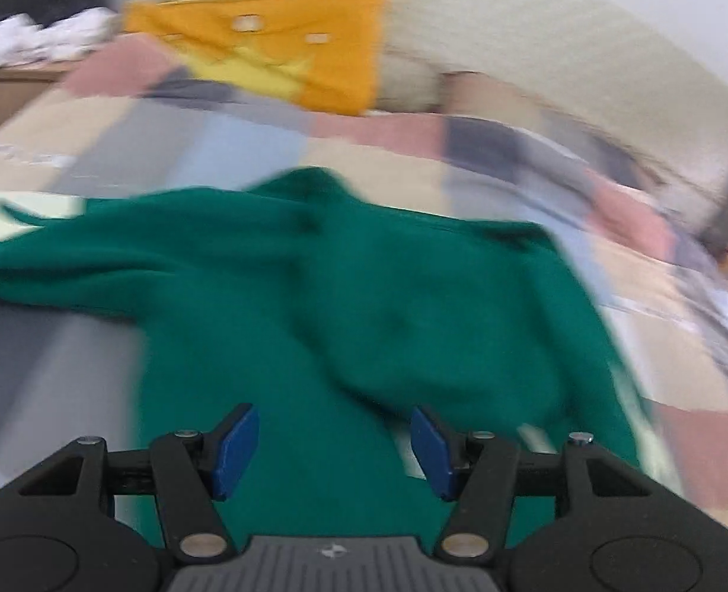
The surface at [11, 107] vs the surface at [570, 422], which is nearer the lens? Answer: The surface at [570, 422].
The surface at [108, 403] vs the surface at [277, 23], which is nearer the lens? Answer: The surface at [108, 403].
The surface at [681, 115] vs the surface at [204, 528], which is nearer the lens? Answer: The surface at [204, 528].
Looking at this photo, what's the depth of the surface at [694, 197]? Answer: 1.13 m.
